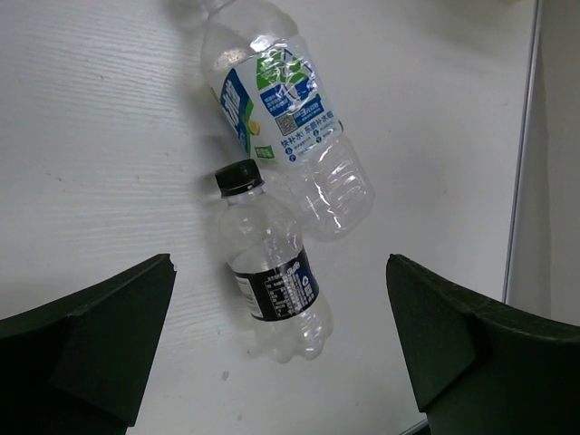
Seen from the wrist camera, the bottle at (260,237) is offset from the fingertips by 0.015 meters left.
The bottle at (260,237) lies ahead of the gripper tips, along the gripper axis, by 0.061 meters.
